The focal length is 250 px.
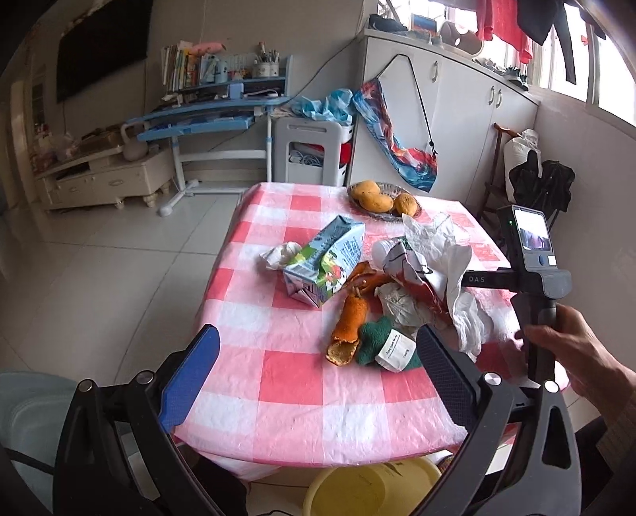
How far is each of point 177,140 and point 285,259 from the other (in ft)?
4.392

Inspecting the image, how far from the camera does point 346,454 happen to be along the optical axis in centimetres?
14.9

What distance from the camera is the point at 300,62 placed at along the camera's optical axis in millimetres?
1048

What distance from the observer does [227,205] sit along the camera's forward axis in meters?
1.285

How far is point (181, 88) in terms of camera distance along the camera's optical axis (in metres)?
0.969

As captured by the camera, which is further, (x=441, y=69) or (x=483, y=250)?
(x=441, y=69)

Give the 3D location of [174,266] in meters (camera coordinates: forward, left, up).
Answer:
(0.890, 0.583, -0.035)

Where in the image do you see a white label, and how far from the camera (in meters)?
(383,345), 0.208 meters

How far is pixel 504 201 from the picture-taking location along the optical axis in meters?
1.046

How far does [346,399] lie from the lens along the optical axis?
189 mm

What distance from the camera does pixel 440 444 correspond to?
5.88 inches

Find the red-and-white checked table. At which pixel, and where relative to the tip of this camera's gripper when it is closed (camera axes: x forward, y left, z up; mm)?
(294, 377), offset (73, 20, -73)

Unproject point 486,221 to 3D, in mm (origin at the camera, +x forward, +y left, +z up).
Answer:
(1259, -1069, 229)

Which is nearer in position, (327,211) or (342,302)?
(342,302)

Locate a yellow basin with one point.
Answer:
(369, 492)

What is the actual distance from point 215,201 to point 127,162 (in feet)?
2.095

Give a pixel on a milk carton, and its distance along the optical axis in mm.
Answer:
(324, 262), 261 mm

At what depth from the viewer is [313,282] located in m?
0.237

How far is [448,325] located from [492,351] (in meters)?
0.074

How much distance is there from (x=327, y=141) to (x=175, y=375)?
3.886ft

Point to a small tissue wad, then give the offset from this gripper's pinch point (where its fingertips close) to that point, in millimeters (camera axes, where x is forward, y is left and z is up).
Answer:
(278, 254), offset (178, 48, 40)

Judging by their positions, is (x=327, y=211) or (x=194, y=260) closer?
(x=327, y=211)
